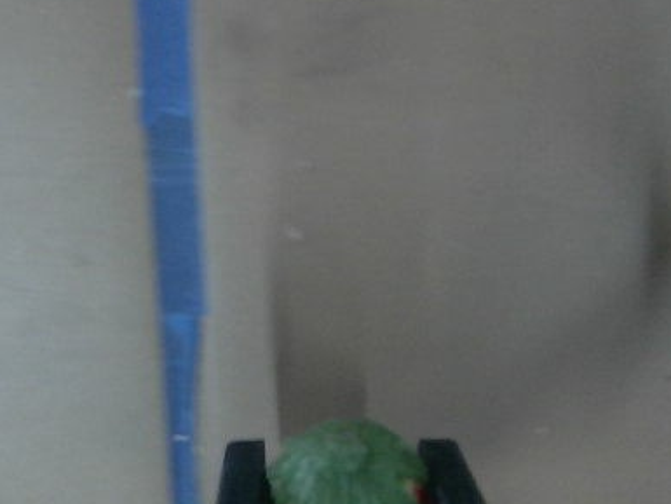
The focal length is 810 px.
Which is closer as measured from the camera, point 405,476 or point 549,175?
point 405,476

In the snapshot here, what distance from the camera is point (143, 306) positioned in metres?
0.164

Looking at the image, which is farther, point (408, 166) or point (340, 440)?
point (408, 166)

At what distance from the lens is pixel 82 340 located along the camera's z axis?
165 mm

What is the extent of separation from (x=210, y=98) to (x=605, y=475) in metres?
0.113

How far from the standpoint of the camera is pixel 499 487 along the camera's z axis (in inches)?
6.93

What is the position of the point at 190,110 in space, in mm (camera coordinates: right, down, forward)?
(-28, -28, 156)

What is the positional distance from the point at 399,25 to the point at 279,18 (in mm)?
23

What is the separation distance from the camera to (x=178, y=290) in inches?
6.46

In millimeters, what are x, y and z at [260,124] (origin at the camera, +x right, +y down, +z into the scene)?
(-15, -25, 157)

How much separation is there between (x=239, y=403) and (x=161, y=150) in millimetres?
55

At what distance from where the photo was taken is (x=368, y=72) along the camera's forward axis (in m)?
0.156

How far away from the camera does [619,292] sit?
0.551ft

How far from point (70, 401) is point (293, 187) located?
65mm

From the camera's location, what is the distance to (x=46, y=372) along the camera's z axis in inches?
6.55

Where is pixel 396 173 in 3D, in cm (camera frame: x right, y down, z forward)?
(1.2, -1.6, 16.1)

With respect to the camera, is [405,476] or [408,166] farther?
[408,166]

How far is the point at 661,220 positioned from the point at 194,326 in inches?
3.78

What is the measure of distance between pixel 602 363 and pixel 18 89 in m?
0.130

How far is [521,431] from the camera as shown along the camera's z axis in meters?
0.173

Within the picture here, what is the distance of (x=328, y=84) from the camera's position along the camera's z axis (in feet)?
0.514
